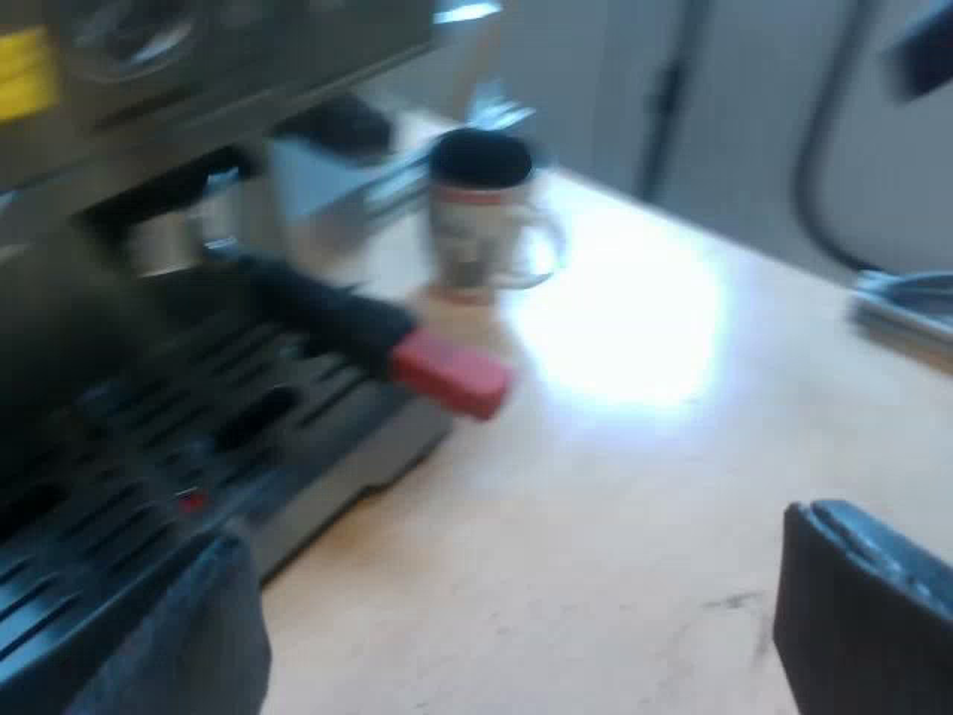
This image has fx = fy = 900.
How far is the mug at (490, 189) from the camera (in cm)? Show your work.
Physical size ≈ 10.9 cm
Endpoints: (481, 130), (505, 288)
Size in the image = √((505 - 481)² + (288 - 130)²) = 160 px
Depth = focal length × physical size / size in the image = 900 × 10.9 / 160 = 61.3 cm
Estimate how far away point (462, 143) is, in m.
0.613
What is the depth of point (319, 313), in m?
0.361
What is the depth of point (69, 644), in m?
0.090
